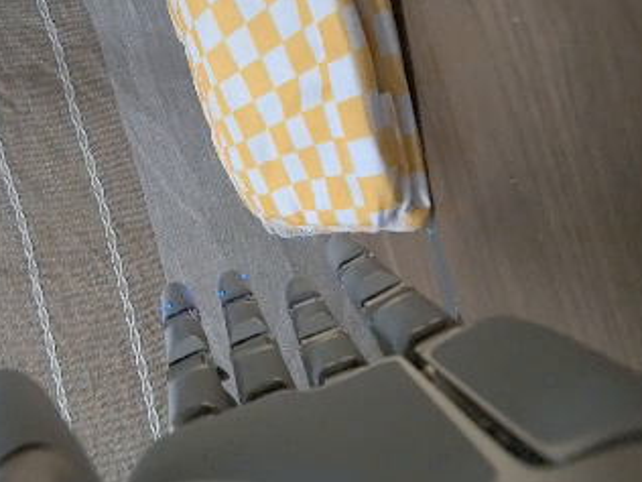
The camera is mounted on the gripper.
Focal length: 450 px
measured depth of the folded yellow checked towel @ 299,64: 27.5 centimetres.
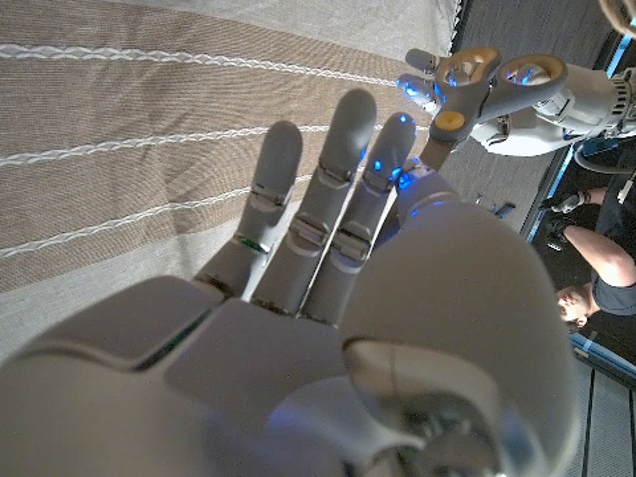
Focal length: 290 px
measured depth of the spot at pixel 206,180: 58.1 centimetres.
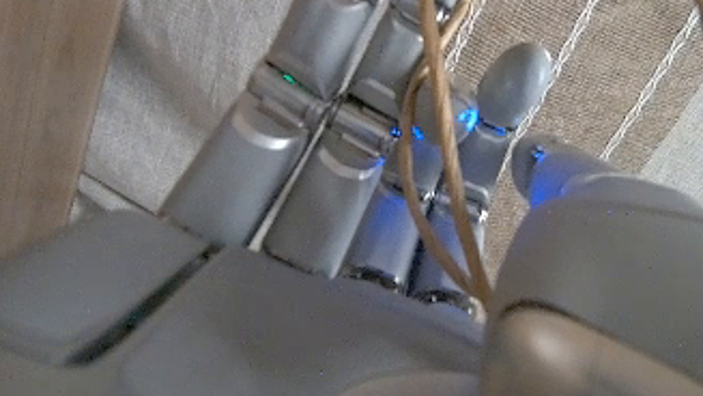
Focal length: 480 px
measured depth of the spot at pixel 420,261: 12.4 centimetres.
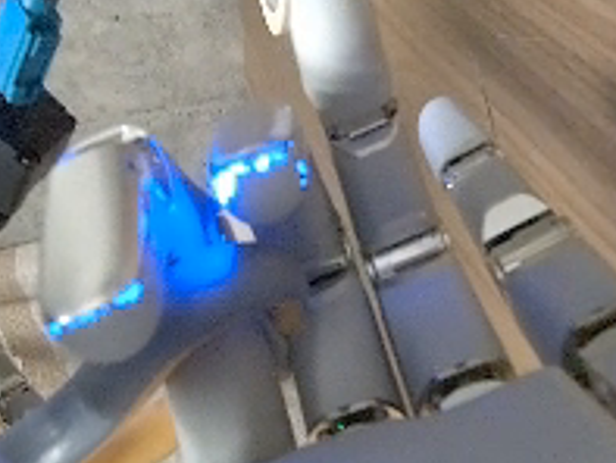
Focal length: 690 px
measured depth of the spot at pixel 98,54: 84.4 centimetres.
